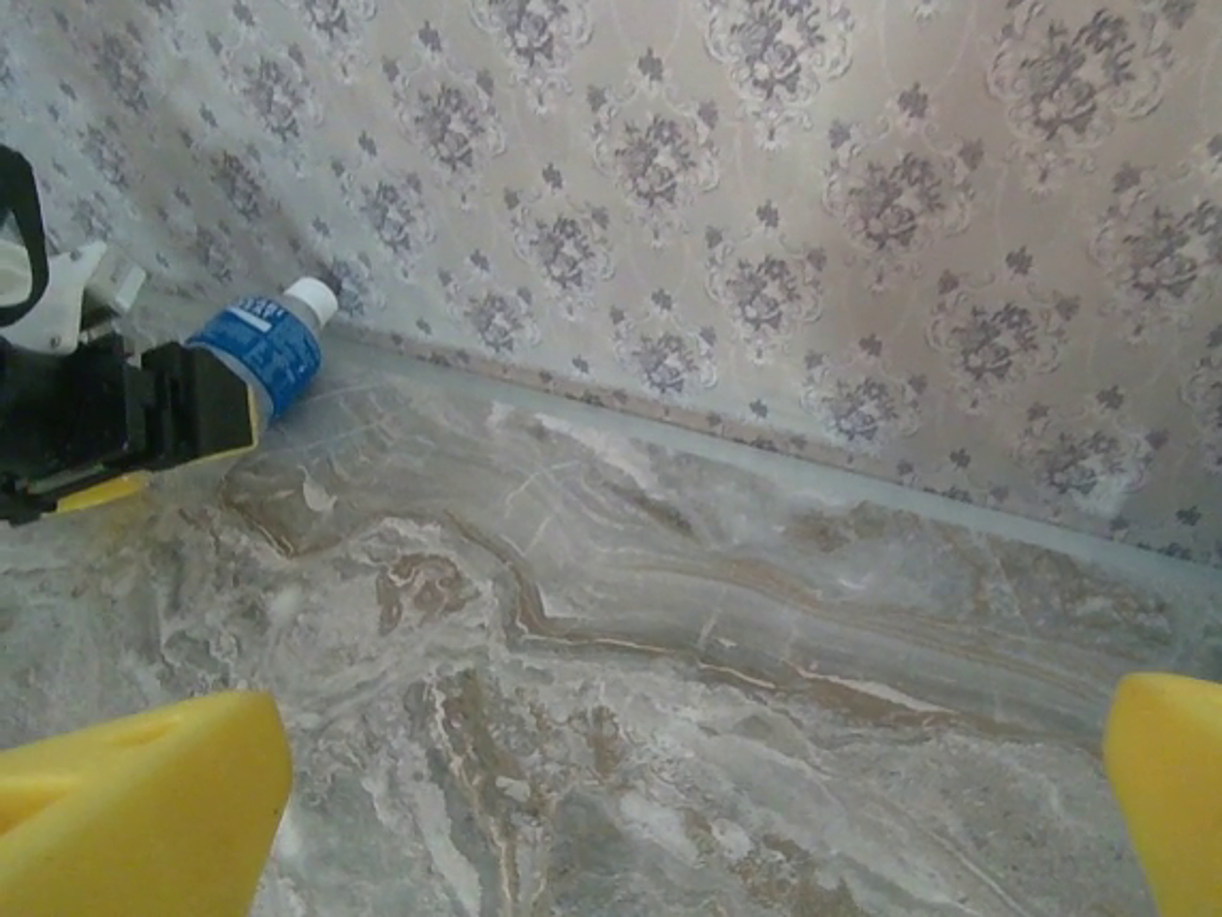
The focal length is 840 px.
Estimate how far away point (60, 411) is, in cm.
36.0
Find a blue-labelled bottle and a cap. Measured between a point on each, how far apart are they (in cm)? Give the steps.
Blue-labelled bottle: pixel (263, 336), depth ≈ 47.8 cm
Cap: pixel (306, 289), depth ≈ 52.3 cm
Offset across the image ≈ 3.4 cm
Depth offset = 52.3 - 47.8 = 4.5 cm
Distance = √(offset across the image² + depth offset²) = √(3.4² + 4.5²) = 5.6 cm
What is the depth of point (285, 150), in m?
0.490
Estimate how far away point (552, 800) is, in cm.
34.8
